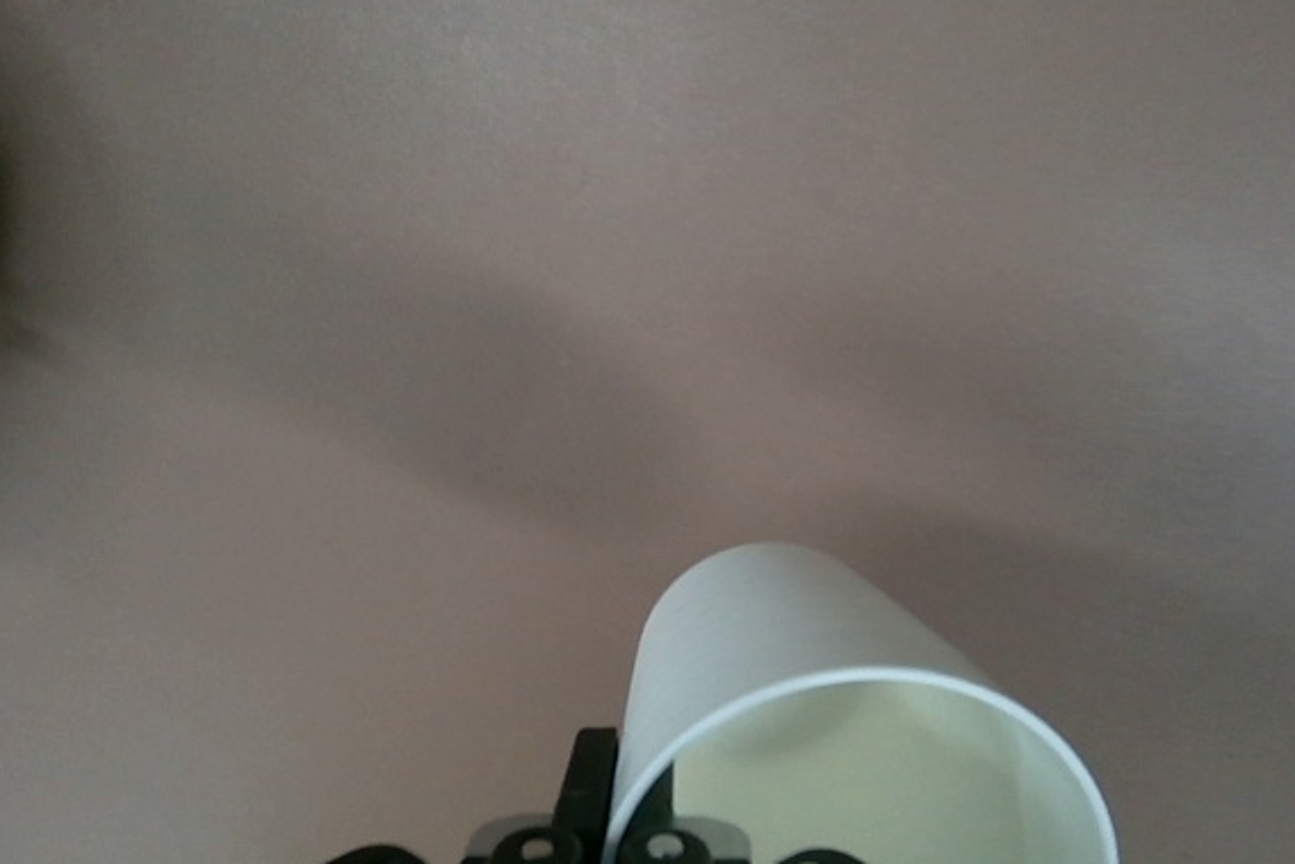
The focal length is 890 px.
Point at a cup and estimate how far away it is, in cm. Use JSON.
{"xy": [853, 796], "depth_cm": 20.3}
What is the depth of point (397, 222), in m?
0.290
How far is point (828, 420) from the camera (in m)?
0.289
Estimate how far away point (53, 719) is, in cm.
37.5
